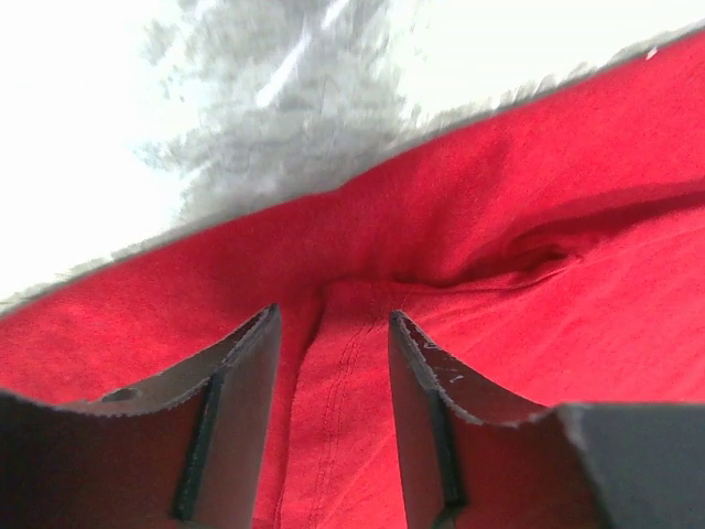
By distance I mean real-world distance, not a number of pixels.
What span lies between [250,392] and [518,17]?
14.4 centimetres

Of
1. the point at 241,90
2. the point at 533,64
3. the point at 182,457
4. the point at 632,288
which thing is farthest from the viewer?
the point at 632,288

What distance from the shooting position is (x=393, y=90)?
142mm

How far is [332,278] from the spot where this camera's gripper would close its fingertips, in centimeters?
2.3

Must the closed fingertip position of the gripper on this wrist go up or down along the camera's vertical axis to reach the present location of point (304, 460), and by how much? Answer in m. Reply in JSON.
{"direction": "down", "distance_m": 0.078}

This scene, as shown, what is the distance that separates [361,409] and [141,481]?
0.515ft

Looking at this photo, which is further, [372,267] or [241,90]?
[372,267]

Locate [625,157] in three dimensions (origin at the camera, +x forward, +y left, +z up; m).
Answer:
(0.175, -0.113, 0.045)

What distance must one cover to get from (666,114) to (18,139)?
0.742 feet

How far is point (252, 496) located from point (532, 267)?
142 millimetres

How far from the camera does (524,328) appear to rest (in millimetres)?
217

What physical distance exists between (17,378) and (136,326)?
0.04 meters

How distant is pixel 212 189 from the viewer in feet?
0.46

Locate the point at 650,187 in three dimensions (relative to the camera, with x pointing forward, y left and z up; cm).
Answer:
(19.1, -13.4, 3.6)

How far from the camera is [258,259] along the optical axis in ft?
0.51

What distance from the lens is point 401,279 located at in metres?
0.17

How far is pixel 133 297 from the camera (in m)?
0.15

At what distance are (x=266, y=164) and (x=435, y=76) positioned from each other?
0.06 m

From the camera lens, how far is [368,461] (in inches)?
8.97

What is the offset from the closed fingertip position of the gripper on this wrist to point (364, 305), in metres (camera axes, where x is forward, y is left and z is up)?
(0.025, -0.011, 0.002)

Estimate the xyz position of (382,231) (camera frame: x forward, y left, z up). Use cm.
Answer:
(16.2, -1.2, 1.3)

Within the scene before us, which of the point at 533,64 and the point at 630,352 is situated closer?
the point at 533,64

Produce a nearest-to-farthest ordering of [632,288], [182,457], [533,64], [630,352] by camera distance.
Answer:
[182,457]
[533,64]
[632,288]
[630,352]

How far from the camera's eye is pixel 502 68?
0.15 m

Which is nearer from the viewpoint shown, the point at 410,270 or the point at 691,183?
the point at 410,270

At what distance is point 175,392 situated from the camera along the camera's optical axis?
0.250ft

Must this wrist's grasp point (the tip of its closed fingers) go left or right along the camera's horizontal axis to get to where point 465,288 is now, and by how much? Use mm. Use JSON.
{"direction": "right", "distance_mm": 54}
